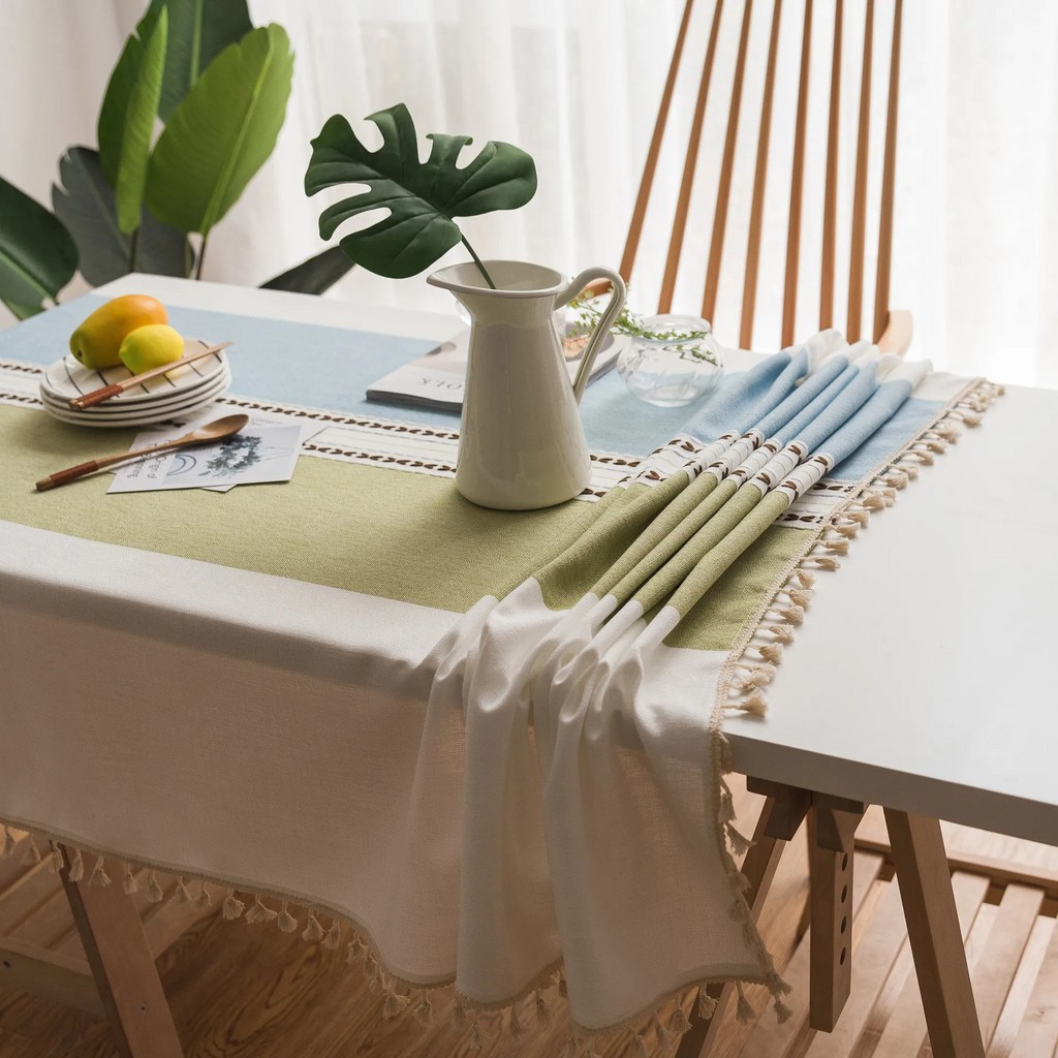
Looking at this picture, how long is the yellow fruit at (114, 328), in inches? Around 4.1 in.
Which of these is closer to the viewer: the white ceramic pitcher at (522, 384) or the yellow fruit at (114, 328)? The white ceramic pitcher.
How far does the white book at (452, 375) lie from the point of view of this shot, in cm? Around 191.6 cm.
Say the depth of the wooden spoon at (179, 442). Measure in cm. Around 177.6 cm.
